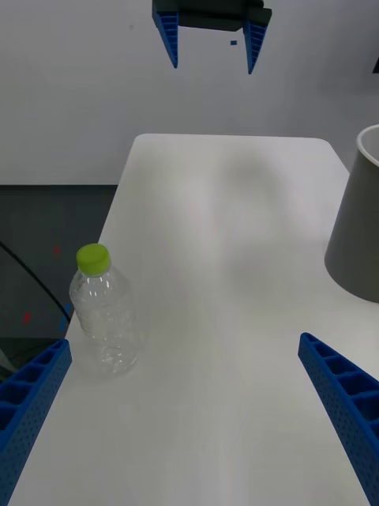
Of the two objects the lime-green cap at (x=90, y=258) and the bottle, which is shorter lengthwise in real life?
The lime-green cap
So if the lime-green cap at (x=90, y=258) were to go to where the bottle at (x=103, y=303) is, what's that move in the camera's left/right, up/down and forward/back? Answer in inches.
Right by 0.3 inches / down by 1.8 inches / forward by 0.7 inches
